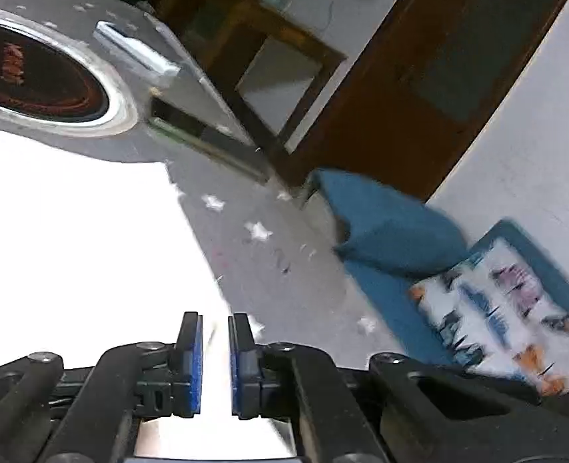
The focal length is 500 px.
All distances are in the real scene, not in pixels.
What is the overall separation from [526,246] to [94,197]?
1.649 m

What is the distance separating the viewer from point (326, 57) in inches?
100.71

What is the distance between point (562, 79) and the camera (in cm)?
173.3

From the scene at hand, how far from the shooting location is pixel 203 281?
0.340 m

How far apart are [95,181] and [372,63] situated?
7.726 feet

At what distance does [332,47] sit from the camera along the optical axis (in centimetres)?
269.8

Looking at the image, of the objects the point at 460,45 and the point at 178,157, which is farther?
the point at 460,45

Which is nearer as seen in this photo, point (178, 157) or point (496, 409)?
point (496, 409)

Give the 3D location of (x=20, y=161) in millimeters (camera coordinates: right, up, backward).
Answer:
(-186, 49, -314)

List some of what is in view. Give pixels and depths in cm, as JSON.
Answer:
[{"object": "brown door", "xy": [466, 55], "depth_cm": 226.3}]

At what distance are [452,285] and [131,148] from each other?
1.304m

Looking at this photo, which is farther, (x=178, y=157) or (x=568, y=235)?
(x=568, y=235)

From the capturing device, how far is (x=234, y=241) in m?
0.435

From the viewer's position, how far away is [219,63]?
3417 mm

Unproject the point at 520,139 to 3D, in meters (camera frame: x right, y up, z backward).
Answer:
(0.977, 0.355, -1.842)

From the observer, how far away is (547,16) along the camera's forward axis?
5.858ft

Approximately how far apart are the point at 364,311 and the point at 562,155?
5.346ft

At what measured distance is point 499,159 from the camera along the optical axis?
6.244 ft
